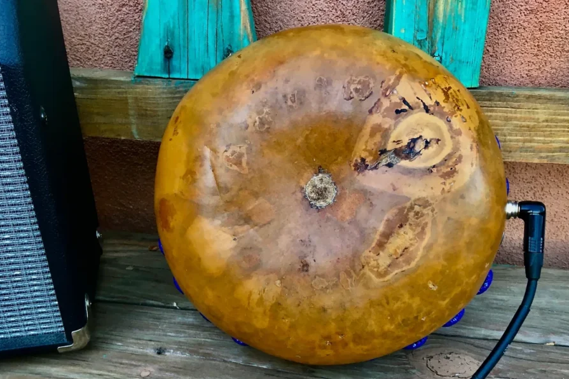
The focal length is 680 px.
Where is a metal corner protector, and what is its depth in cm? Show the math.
Position in the image: (79, 334)
Edges: (70, 351), (89, 301)
Apparent size = sqrt((89 - 70)^2 + (351 - 301)^2) = 53 px
Physical size ≈ 4.3 cm
Distance = focal length * physical size / apparent size = 680 * 4.3 / 53 = 55.2 cm
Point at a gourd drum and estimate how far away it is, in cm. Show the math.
Position in the image: (329, 194)
Edges: (157, 191), (503, 199)
Apparent size = sqrt((503 - 157)^2 + (199 - 191)^2) = 346 px
Physical size ≈ 24.0 cm
Distance = focal length * physical size / apparent size = 680 * 24.0 / 346 = 47.2 cm
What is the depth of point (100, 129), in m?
0.631
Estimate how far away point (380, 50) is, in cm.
47.2
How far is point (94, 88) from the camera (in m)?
0.614
